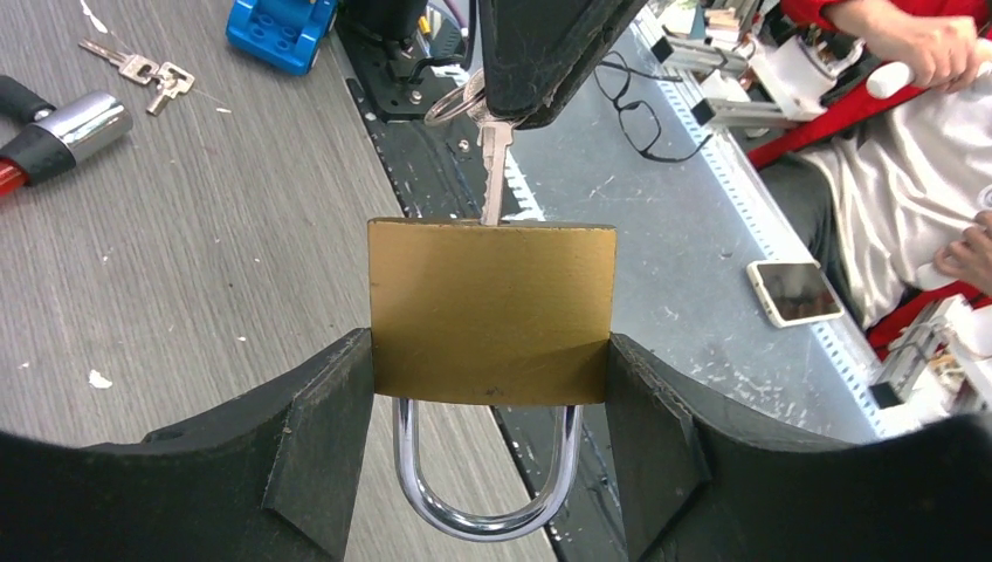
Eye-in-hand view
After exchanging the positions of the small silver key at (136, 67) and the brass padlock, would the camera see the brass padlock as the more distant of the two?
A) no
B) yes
B) yes
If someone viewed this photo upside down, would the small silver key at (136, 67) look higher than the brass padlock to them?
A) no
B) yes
A) no
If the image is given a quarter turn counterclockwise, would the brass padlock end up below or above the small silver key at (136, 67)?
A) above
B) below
A) above
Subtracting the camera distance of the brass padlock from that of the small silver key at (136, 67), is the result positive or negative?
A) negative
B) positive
B) positive
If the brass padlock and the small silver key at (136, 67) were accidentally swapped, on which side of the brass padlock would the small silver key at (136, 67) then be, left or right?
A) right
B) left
A) right
